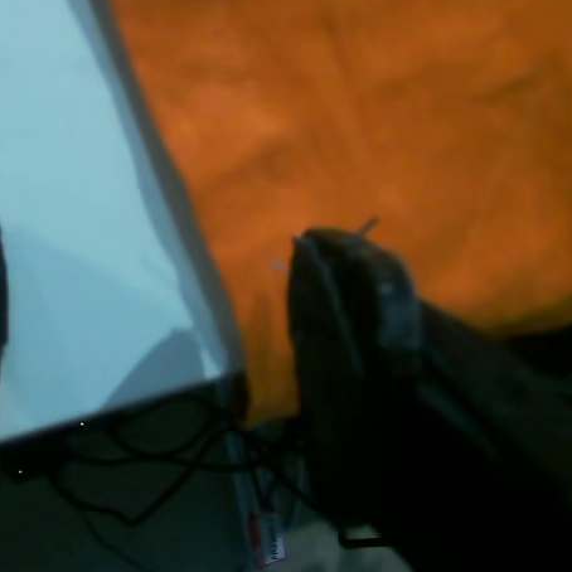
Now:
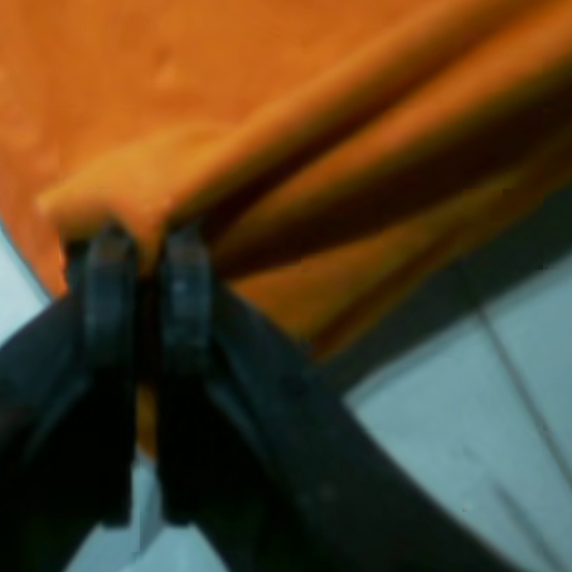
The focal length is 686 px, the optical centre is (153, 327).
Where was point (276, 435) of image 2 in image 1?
on the gripper
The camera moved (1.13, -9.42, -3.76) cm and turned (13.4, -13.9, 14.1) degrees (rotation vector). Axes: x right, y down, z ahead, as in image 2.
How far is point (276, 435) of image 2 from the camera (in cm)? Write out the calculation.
Match in image 1: it moves with the camera, so can't triangulate
Estimated depth ~ 7.5 cm
